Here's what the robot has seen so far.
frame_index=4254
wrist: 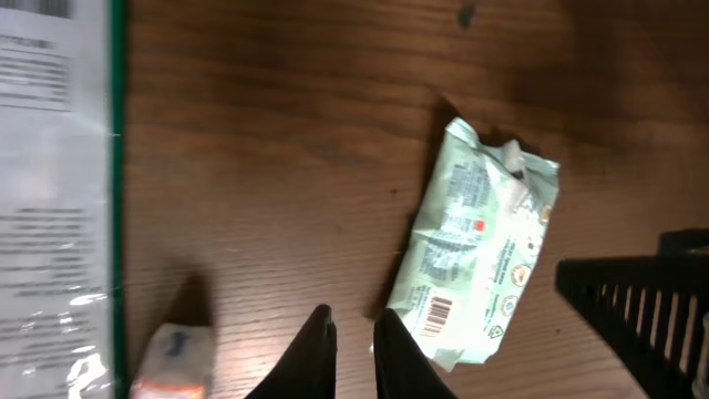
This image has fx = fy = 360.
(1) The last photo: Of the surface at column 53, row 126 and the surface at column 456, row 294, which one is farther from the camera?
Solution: The surface at column 456, row 294
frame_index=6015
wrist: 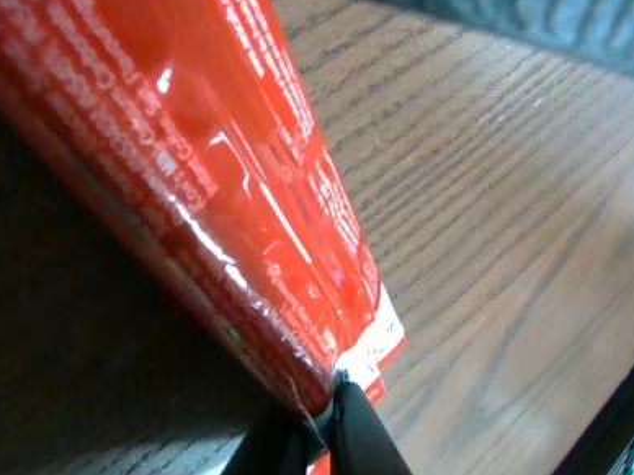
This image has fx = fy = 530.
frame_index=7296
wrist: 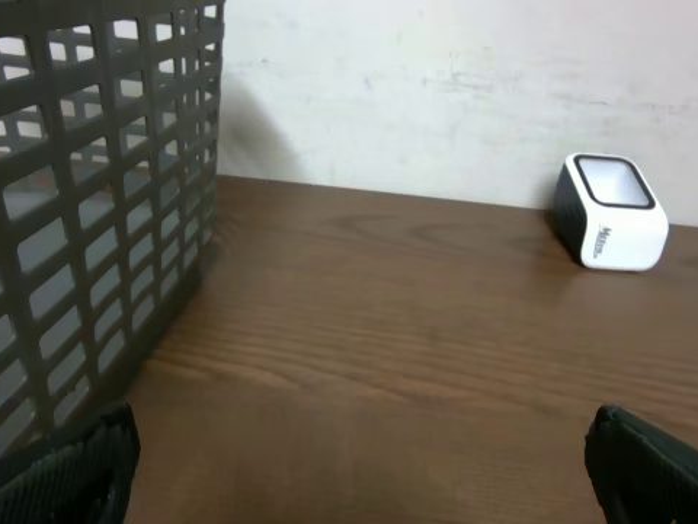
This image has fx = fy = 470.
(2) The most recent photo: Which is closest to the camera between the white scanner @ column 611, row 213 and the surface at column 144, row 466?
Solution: The surface at column 144, row 466
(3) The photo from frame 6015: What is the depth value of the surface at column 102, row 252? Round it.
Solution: 6 cm
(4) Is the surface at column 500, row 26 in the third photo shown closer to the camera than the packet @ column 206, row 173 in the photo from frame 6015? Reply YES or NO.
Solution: NO
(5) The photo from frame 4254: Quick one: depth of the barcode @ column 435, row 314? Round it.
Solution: 19 cm
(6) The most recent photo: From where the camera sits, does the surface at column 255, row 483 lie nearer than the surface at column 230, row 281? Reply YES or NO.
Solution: YES
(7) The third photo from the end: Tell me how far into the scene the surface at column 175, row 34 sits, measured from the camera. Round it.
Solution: 17 cm
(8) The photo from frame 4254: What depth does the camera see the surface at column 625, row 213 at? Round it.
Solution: 26 cm
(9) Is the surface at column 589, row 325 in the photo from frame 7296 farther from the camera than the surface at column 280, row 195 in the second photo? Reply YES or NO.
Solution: YES
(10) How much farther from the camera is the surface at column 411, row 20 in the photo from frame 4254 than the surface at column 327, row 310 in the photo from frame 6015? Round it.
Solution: 12 cm
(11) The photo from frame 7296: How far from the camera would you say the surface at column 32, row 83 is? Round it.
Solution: 17 cm
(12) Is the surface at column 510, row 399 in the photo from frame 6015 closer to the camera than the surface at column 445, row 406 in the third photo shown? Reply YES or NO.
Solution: YES
